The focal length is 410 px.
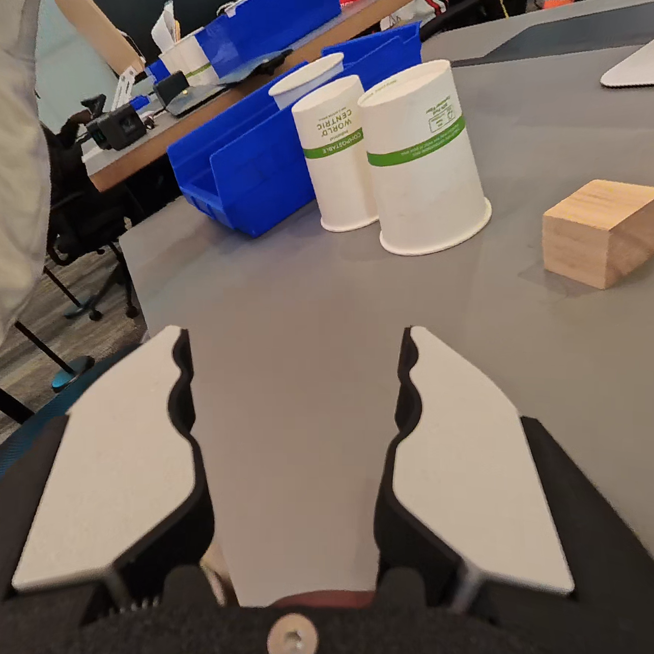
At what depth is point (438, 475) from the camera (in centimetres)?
7.5

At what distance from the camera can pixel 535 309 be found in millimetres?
247

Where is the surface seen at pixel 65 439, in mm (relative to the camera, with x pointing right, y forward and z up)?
(-52, 77, -23)

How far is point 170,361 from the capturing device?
0.338ft

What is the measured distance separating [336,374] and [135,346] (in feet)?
1.087

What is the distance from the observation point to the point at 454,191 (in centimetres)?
30.8

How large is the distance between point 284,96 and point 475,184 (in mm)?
260

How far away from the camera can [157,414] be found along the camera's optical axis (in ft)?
0.279

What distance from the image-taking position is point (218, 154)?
0.415 meters

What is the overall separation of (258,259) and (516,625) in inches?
16.32

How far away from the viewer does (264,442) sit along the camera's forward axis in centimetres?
24.4

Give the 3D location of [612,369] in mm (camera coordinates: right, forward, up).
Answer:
(133, 202, -21)

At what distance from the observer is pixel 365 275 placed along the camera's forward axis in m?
0.341

